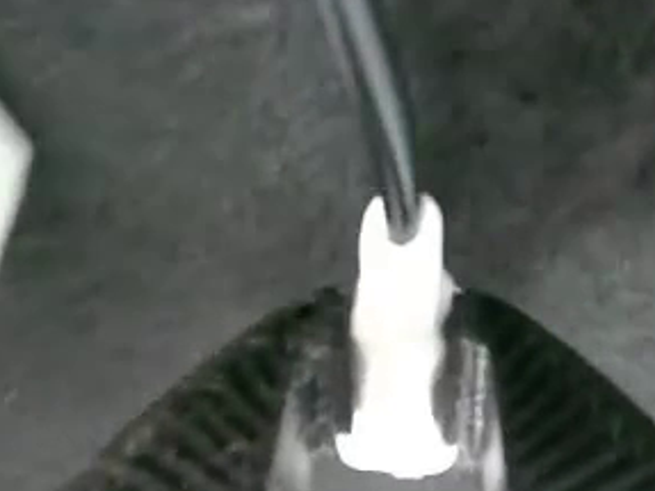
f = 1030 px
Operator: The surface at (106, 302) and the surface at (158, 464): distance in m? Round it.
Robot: Just about 0.05 meters.
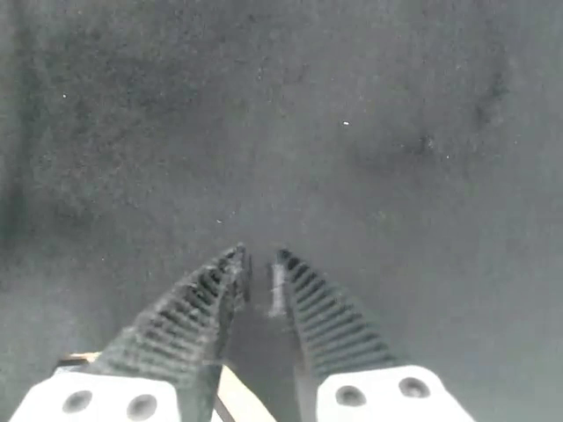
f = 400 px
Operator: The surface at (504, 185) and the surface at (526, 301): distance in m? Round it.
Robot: Just about 0.08 meters.
